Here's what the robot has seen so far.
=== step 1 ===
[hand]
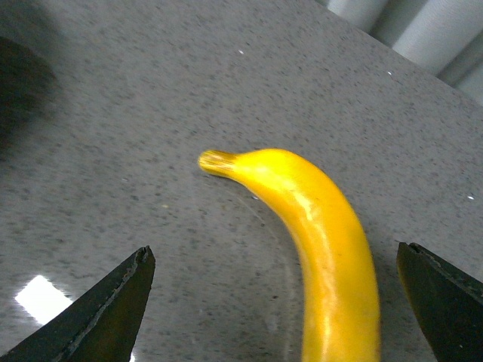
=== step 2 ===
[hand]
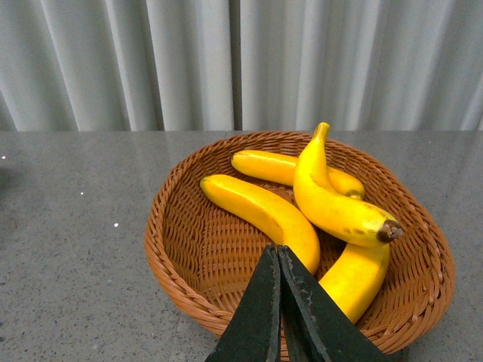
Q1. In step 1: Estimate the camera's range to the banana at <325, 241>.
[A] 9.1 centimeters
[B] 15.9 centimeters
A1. B

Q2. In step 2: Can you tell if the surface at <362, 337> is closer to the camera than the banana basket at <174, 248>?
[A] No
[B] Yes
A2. B

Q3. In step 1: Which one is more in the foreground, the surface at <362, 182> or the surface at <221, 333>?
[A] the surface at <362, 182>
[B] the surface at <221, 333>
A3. B

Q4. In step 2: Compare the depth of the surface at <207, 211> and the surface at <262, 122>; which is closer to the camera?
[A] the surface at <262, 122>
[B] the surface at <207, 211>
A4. B

